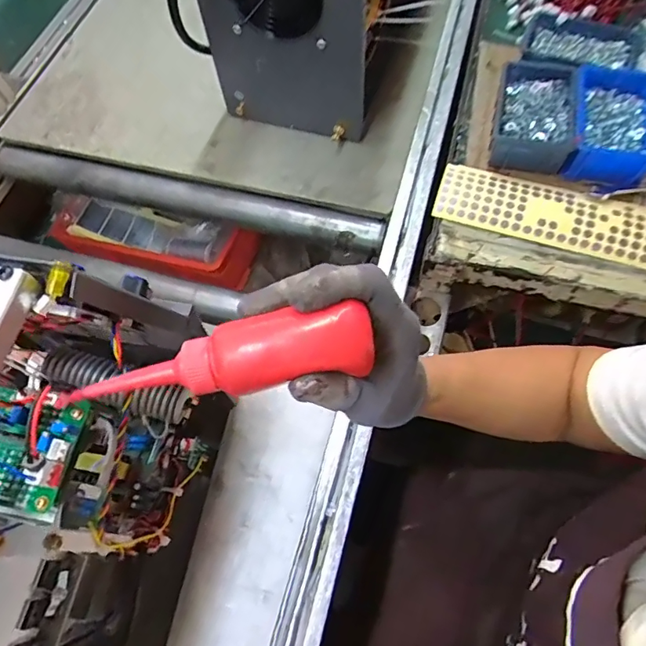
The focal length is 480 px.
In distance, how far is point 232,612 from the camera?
0.43m

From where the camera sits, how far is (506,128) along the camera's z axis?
600 millimetres

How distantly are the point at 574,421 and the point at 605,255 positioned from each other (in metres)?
0.25

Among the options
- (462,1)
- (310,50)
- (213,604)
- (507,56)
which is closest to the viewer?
(213,604)

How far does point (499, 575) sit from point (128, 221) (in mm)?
799

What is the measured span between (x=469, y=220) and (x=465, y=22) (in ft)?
1.47

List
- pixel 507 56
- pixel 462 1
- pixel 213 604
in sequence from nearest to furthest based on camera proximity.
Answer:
1. pixel 213 604
2. pixel 507 56
3. pixel 462 1

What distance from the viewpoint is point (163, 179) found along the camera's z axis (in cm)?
66.3

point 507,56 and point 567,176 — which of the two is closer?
point 567,176

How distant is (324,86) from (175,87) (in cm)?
20.8

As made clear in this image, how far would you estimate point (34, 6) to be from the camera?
85.9 centimetres

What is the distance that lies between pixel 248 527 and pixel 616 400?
0.34 meters

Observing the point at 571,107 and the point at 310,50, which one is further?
the point at 571,107

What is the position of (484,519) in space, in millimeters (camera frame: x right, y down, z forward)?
(196, 238, 581)

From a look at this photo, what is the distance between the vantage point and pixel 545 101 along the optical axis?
2.032 ft

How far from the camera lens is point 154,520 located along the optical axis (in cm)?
40.2

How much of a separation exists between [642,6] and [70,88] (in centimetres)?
93.2

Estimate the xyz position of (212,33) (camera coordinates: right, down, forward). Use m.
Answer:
(-0.135, -0.354, 0.584)

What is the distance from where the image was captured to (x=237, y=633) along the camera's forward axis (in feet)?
1.41

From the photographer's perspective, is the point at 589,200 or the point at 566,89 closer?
the point at 589,200

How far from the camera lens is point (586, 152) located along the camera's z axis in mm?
565

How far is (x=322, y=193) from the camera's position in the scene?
26.43 inches

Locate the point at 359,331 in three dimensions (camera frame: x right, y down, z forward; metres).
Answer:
(0.019, 0.004, 0.251)
